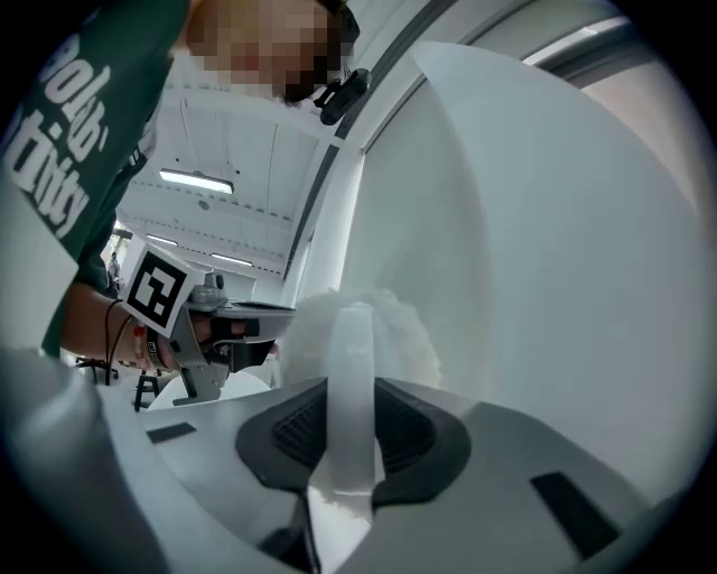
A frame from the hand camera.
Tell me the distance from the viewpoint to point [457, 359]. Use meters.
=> Around 0.239 meters
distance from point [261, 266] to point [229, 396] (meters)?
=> Around 4.865 meters
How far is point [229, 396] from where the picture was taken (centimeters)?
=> Around 88.9 centimeters
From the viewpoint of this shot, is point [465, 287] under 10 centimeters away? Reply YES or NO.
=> NO
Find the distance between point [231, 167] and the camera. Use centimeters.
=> Around 159.7 centimeters
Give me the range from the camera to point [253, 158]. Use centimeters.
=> Around 152.2 centimeters
